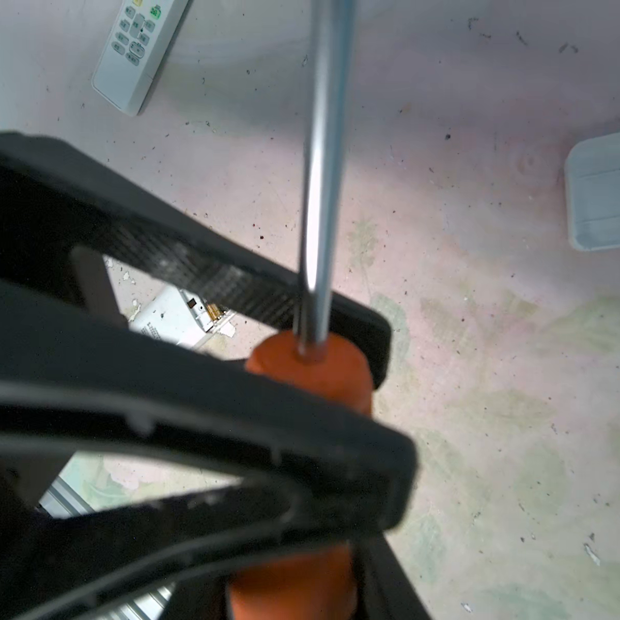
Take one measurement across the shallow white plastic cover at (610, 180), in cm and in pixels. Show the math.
Real size ≈ 5.7 cm
Opposite edges: (608, 135), (615, 246)
Size in the image = √((615 − 608)² + (246 − 135)²) = 111 px
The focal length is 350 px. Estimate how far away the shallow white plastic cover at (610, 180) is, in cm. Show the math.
Depth = focal length × real size / size in the image = 350 × 5.7 / 111 = 18.0 cm
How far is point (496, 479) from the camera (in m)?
0.21
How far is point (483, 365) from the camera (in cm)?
21.6
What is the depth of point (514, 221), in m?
0.21
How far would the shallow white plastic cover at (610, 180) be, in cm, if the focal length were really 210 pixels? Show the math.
Depth = focal length × real size / size in the image = 210 × 5.7 / 111 = 10.8 cm
